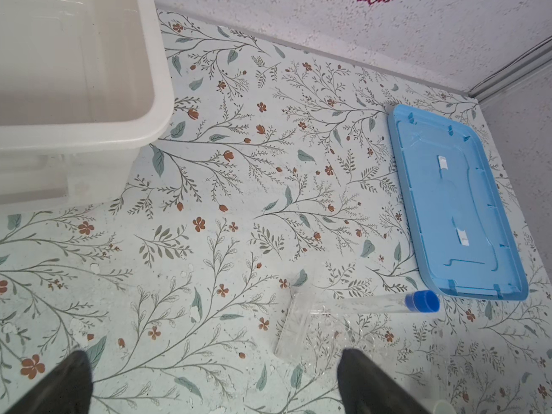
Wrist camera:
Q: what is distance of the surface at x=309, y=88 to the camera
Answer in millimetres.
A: Its depth is about 518 millimetres.
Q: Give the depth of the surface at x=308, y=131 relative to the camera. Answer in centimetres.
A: Approximately 48.3 centimetres.
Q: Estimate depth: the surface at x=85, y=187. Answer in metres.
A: I'd estimate 0.231 metres.
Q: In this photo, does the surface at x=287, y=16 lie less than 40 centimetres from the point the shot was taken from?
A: no
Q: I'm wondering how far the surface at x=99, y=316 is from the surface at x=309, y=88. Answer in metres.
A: Estimated: 0.459 metres.
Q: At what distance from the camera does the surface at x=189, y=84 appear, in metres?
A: I'd estimate 0.394 metres.
